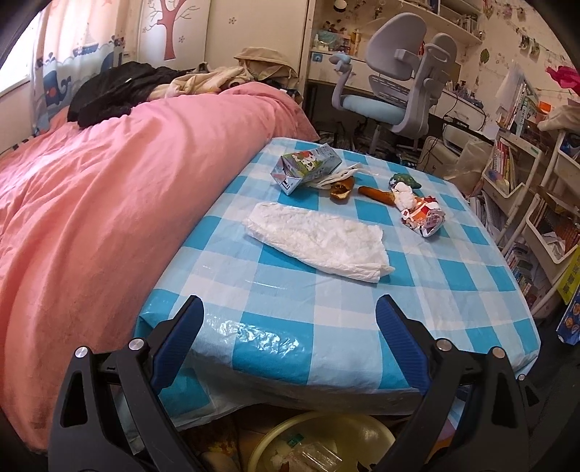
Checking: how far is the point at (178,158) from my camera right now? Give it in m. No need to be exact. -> Estimated at 0.27 m.
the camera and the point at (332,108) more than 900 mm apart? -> Yes.
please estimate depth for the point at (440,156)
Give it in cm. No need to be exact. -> That's 104 cm.
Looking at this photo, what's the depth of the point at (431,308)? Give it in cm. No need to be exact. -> 19 cm or so.
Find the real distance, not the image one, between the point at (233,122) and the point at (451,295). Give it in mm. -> Estimated: 494 mm.
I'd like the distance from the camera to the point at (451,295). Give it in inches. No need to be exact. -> Approximately 8 in.
